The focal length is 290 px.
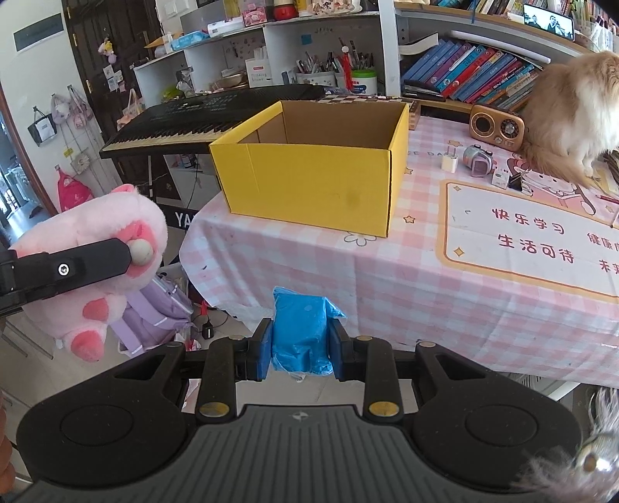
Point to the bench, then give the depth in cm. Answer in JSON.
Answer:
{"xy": [310, 267], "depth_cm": 40.0}

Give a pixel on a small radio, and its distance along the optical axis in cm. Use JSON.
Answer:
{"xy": [497, 126], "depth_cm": 49.5}

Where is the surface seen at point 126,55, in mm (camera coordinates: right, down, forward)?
(-1115, -1304, 1275)

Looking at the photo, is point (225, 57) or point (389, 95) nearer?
point (389, 95)

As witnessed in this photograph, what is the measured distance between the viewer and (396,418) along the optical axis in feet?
0.17

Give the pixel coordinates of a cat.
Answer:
[573, 116]

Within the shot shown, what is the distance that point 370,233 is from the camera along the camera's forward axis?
1.176 ft

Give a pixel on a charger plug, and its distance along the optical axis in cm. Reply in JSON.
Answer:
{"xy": [449, 163], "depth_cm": 44.8}

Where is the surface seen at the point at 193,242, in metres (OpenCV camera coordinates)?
(-0.185, -0.026, 0.484)

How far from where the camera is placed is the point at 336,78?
88.5 centimetres

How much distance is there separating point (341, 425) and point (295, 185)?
32.5 cm

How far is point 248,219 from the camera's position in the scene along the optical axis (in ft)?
1.39

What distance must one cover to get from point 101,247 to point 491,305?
372 mm

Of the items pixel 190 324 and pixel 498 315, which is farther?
pixel 190 324

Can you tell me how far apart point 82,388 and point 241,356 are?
0.06m

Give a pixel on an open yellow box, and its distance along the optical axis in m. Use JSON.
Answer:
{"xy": [313, 182], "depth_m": 0.337}

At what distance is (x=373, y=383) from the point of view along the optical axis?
67 millimetres

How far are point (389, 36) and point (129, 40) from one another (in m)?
1.63

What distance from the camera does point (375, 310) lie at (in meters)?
0.40

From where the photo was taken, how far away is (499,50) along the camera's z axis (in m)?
0.51

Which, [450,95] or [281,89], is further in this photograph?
[281,89]

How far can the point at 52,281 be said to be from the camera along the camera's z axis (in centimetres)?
8.8

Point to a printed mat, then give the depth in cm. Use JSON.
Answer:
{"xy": [534, 240], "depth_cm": 31.2}
